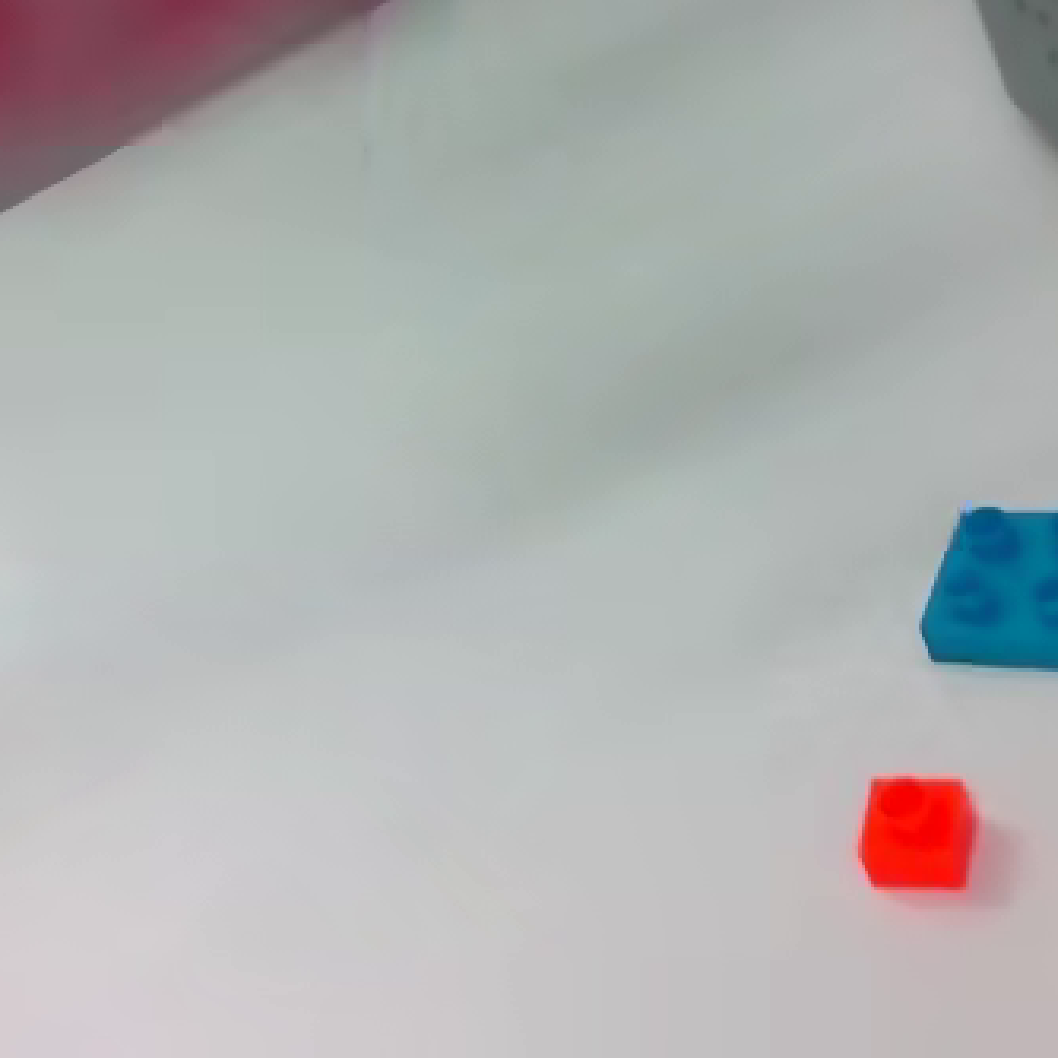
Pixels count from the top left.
Query: I'm curious how wide the small red block at (x=917, y=831) is. (in millimetres)
Result: 19
Query: What distance is there between the blue block at (x=1031, y=590) and the small red block at (x=917, y=831) (millimetres)?
Result: 53
